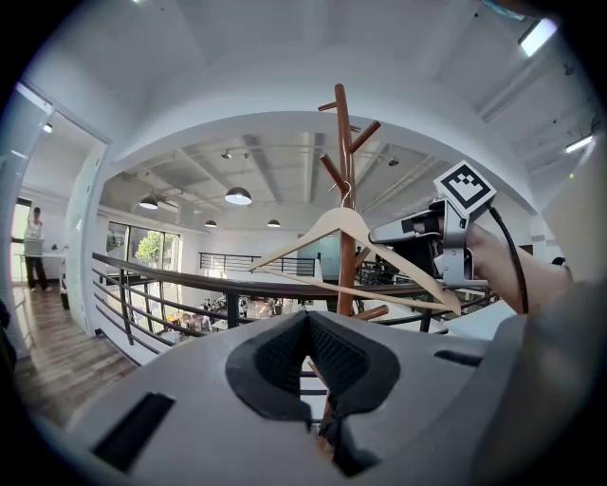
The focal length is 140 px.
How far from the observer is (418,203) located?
4.20 meters

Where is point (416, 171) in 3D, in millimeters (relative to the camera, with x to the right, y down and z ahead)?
(2933, -1851, 2984)

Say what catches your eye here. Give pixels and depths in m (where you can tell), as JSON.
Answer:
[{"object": "brown coat rack", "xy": [342, 141], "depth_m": 0.310}, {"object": "wooden hanger", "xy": [332, 222]}]

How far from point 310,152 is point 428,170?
3084 millimetres

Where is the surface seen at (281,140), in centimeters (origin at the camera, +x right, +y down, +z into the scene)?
(-52.0, -217.9, 270.5)

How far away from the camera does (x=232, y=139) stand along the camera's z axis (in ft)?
7.96

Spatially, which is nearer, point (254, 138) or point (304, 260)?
point (254, 138)

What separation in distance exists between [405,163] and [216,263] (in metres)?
7.81

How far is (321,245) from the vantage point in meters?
6.41

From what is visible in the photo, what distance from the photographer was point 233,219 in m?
5.67

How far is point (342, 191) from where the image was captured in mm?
298

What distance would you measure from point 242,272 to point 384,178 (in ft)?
20.97

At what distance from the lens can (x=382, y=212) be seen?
5.24m

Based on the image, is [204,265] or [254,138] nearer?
[254,138]

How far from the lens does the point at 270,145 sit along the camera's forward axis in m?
2.67

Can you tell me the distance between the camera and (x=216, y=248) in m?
5.91

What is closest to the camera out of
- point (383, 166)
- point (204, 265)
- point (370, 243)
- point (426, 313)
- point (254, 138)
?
point (370, 243)

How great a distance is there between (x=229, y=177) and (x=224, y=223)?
8.415ft
